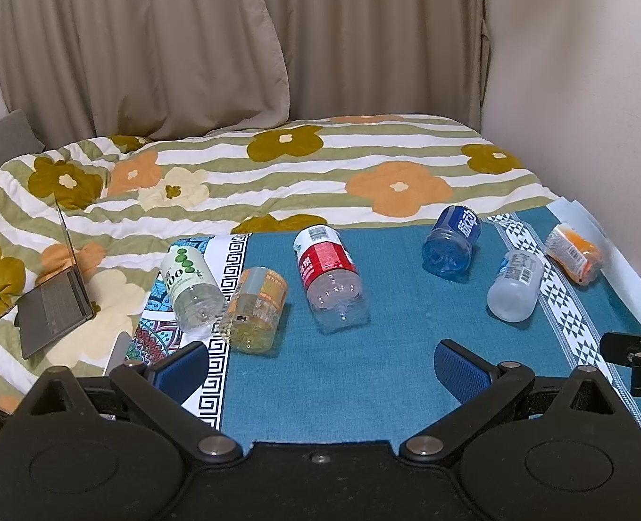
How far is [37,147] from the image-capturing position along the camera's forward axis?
3.769 feet

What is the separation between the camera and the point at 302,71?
4.128ft

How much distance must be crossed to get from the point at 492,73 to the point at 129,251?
1.407 meters

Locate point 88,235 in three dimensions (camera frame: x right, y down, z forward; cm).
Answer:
(-66.7, -7.4, 85.4)

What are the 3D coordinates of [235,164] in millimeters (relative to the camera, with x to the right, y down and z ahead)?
(-267, -301, 1053)

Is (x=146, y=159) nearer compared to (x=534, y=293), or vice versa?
(x=534, y=293)

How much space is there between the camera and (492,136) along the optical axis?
1.262 meters

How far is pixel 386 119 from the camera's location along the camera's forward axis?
4.099ft

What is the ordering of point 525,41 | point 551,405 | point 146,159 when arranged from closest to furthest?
point 551,405
point 525,41
point 146,159

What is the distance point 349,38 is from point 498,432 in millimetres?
1436

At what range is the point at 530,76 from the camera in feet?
2.984

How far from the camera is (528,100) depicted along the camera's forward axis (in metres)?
0.963

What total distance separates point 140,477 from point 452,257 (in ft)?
1.333

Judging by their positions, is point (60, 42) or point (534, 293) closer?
point (534, 293)

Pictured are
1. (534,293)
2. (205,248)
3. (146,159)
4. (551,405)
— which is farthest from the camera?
(146,159)

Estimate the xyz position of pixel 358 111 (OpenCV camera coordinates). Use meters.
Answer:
(0.159, -0.632, 1.392)

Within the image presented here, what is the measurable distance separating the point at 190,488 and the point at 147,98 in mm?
1579

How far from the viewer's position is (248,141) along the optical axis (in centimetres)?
113.8

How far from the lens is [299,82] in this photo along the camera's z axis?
1.287m

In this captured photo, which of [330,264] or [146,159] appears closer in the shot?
[330,264]

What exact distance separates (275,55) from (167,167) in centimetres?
54.3

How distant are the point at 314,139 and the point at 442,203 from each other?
48.3cm

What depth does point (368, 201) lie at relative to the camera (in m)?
0.870
